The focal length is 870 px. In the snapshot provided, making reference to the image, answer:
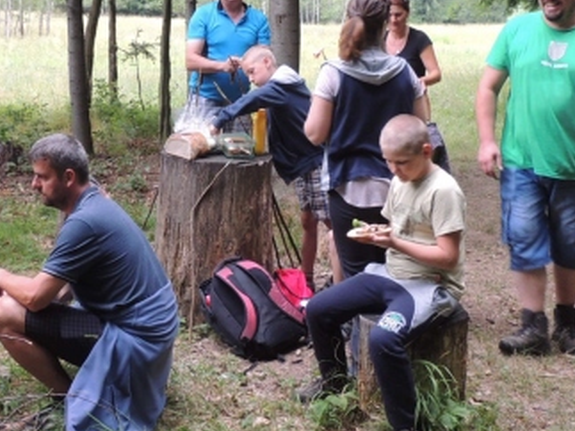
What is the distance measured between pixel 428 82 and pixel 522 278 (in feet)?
6.31

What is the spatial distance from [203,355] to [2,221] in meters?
3.99

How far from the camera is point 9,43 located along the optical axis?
106 feet

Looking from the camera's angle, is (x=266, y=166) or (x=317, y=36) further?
(x=317, y=36)

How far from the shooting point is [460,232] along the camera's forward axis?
3913mm

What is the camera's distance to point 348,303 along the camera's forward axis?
13.3 ft

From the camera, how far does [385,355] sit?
3.69m

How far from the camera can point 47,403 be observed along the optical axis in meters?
4.25

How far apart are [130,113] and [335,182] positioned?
950 cm

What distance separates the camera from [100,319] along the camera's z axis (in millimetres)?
4109

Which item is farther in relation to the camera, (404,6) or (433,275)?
(404,6)

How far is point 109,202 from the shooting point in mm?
4007

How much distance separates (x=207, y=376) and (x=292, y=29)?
420 cm

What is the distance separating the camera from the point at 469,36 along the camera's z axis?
4639cm

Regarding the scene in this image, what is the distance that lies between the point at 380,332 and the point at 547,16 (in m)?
2.15

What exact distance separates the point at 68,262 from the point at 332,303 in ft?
4.06

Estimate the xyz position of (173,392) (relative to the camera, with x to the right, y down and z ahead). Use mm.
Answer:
(-595, 917, 4474)

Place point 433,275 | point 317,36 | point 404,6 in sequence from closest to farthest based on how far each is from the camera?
point 433,275
point 404,6
point 317,36

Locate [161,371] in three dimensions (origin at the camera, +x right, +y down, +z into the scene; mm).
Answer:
(-607, 742, 4112)

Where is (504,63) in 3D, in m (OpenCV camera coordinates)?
(1.22, -0.86, 4.99)

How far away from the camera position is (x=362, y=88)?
456cm

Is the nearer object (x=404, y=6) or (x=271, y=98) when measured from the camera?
(x=271, y=98)

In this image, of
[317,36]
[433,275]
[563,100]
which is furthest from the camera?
[317,36]
